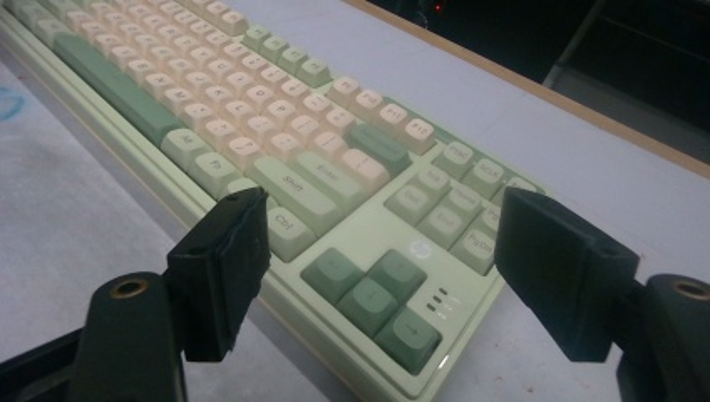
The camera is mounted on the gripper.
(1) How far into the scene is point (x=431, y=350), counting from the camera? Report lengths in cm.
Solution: 13.1 cm.
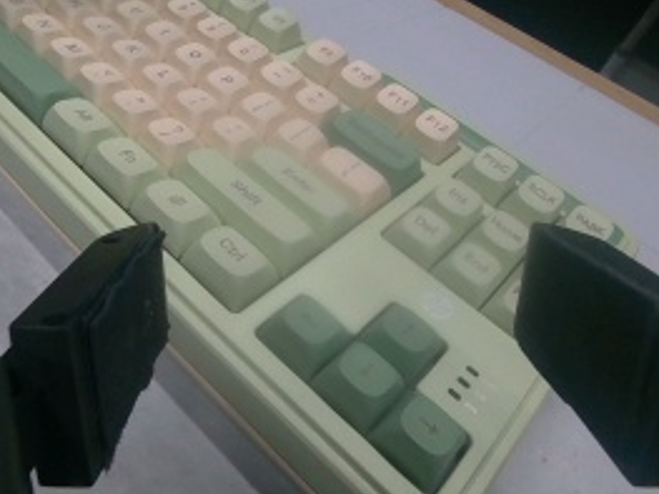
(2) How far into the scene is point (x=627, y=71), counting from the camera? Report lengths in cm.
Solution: 148.1 cm.
